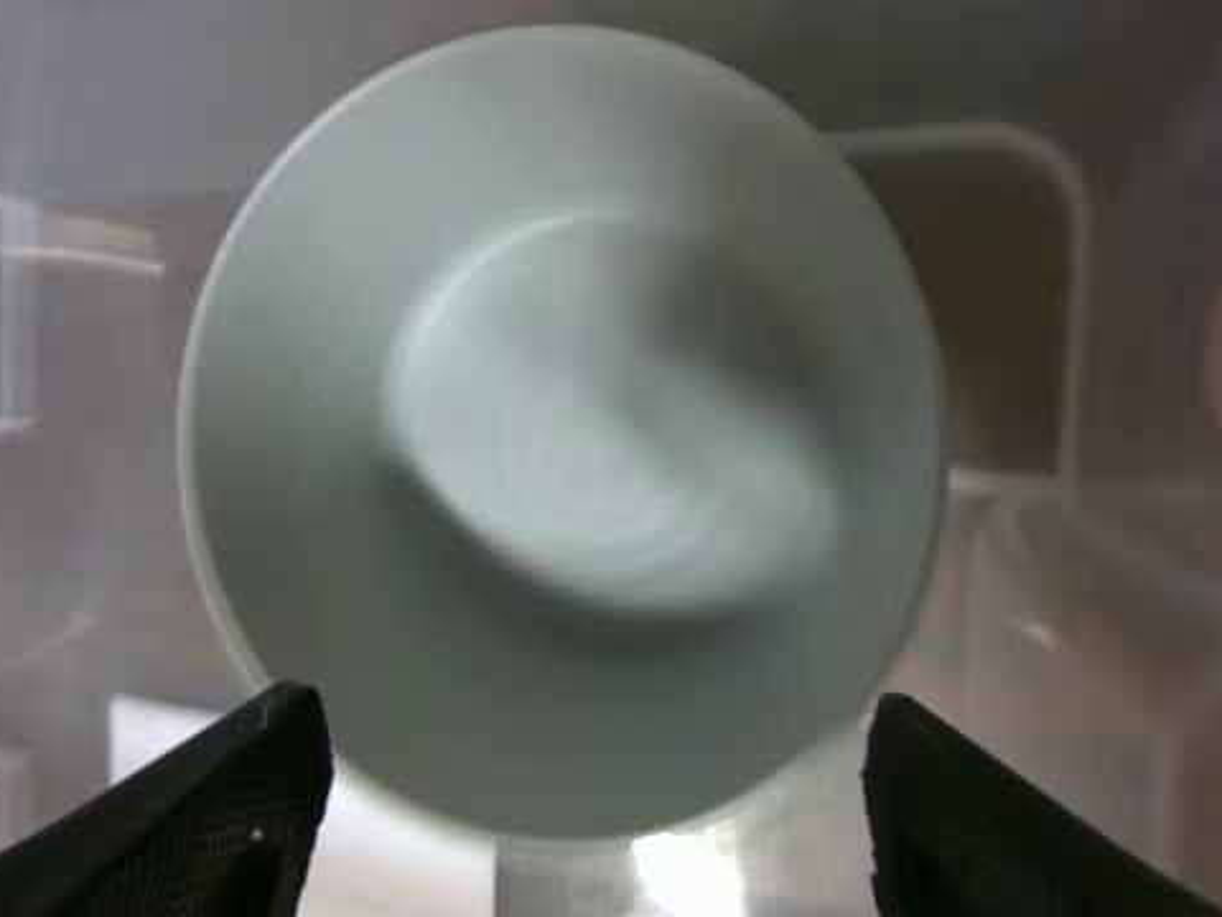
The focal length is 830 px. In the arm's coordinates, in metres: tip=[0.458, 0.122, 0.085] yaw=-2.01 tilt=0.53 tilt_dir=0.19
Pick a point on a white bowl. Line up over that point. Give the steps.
White bowl: pixel (561, 472)
Going straight down, the gripper lands at: (699, 640)
Gap right in the image ≈ -0.032 m
Gap up in the image ≈ 0.031 m
Image right, in the arm's axes = (cos(yaw), sin(yaw)) = (cos(-2.01), sin(-2.01)) = (-0.425, -0.905)
Image up, in the arm's axes = (-sin(yaw), cos(yaw)) = (0.905, -0.425)
Move = gap right × image right + gap up × image up = -0.032 × (-0.425, -0.905) + 0.031 × (0.905, -0.425) = (0.042, 0.016) m
Goal = tip + move = (0.458, 0.122) + (0.042, 0.016) = (0.500, 0.138) m
Distance to move = √(0.042² + 0.016²) = 0.045 m
Lined up to begin with (within 0.02 m)? 0.045 ≥ 0.02, so no
